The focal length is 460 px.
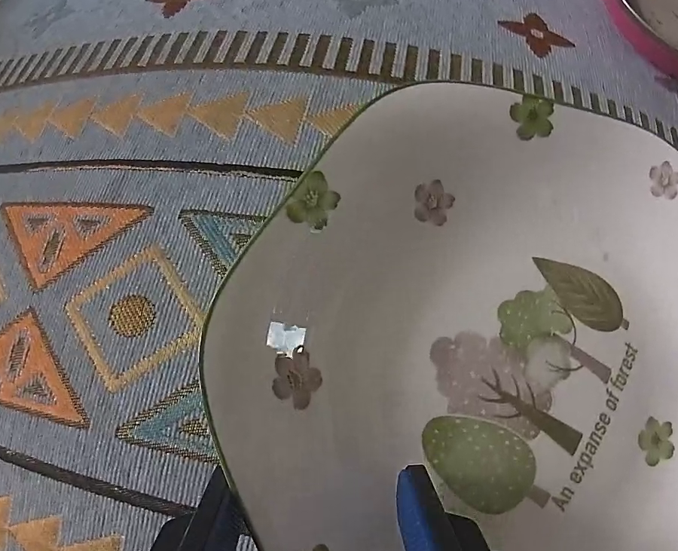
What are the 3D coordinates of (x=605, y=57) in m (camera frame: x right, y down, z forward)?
(0.150, -0.131, 0.212)

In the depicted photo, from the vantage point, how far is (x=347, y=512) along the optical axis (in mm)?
109

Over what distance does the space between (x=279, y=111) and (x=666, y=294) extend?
0.168 meters

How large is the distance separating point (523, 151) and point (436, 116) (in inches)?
1.27

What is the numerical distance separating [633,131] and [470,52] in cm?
10.0

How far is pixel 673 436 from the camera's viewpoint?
0.409ft

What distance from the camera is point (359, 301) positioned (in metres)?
0.133

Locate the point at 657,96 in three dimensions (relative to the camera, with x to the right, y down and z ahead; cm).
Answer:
(17.9, -11.1, 20.4)

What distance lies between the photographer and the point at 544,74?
202 mm

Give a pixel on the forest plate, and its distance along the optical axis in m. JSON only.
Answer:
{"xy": [473, 322], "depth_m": 0.140}

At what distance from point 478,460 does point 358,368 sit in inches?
1.80

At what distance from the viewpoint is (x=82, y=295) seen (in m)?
0.160

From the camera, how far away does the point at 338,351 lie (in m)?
0.128

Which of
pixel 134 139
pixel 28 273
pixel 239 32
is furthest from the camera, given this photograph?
pixel 239 32

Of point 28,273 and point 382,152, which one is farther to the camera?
point 28,273

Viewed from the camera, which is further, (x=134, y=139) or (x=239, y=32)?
(x=239, y=32)

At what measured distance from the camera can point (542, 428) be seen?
5.03 inches

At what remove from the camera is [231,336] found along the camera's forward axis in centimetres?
11.0
